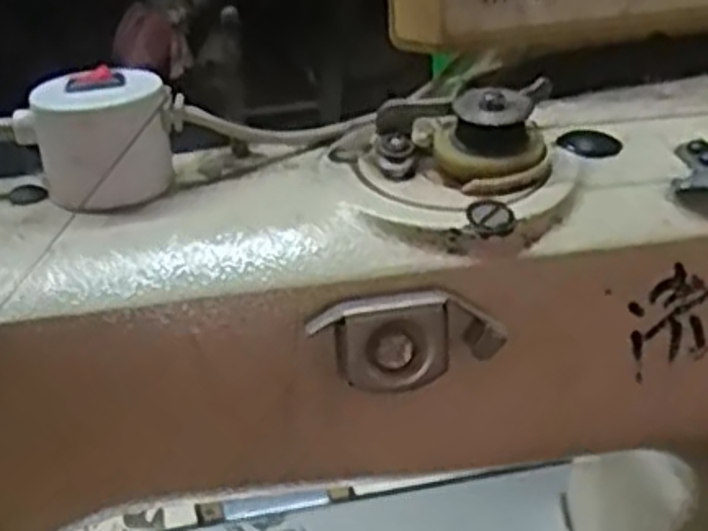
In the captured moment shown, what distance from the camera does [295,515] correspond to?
468 millimetres

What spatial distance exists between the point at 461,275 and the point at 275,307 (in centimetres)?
4.6

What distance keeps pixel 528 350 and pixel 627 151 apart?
0.205ft

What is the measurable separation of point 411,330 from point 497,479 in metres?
0.278

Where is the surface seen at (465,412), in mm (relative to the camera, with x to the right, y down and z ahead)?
(29, 39, 257)

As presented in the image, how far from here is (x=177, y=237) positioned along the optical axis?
256mm

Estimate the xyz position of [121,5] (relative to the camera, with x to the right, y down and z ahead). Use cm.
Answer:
(-36.7, -40.5, 154.7)

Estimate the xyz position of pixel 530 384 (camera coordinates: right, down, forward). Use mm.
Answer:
(46, 32, 260)

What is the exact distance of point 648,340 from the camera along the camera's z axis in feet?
0.861

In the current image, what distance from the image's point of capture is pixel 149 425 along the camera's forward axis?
23.7 centimetres

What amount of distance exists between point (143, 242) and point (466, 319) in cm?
8.5

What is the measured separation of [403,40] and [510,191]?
82 millimetres

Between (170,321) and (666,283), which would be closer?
(170,321)

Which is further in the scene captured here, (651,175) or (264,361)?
(651,175)

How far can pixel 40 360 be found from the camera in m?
0.219

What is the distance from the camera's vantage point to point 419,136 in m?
0.273

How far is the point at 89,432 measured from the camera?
232mm

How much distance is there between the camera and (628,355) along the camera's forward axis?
0.862 feet

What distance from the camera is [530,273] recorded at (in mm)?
249

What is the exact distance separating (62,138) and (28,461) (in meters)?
0.083
